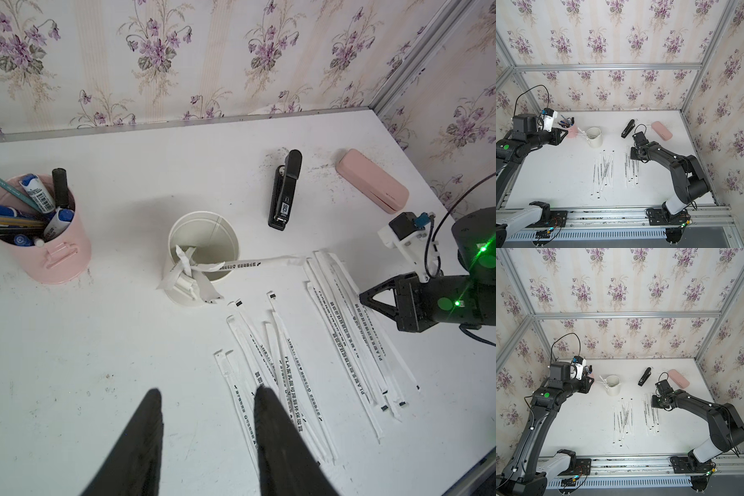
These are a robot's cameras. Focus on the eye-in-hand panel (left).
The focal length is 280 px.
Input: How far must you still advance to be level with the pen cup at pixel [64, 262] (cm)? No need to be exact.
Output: 25
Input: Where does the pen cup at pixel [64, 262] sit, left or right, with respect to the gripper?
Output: left
